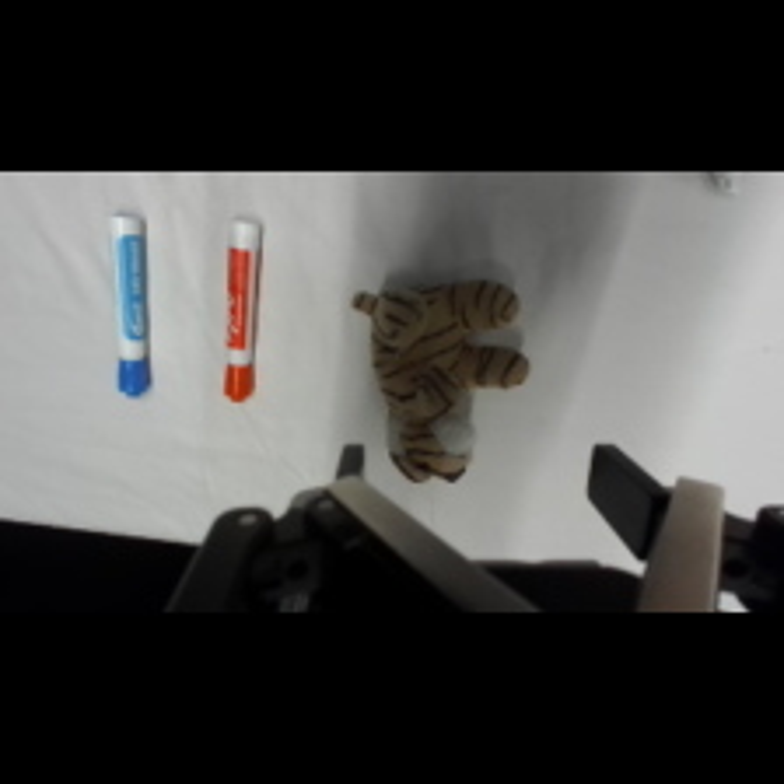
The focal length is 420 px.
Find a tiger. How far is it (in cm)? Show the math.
Location: (439, 376)
Edge pixels: (433, 288), (464, 471)
Span in pixels = sqrt((464 - 433)^2 + (471 - 288)^2) = 186 px
True span ≈ 12.0 cm
Distance from the camera = focal length * true span / span in pixels = 420 * 12.0 / 186 = 27.1 cm
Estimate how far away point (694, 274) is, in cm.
27.3
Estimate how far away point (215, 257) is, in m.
0.278
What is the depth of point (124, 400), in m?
0.317
